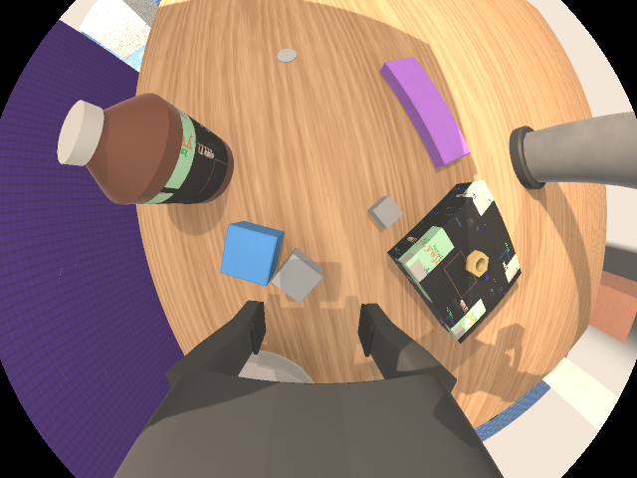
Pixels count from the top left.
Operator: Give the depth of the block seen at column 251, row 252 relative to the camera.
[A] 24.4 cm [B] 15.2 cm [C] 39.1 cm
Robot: B
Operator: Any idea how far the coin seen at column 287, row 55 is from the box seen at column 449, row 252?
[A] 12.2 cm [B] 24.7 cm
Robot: B
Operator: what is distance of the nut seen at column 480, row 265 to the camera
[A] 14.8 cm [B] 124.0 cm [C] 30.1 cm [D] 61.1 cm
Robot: A
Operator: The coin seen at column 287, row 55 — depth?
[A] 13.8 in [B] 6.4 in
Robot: B
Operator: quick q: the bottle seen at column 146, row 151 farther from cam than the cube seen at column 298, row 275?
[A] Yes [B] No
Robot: B
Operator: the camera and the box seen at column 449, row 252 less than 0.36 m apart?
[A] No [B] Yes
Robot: B
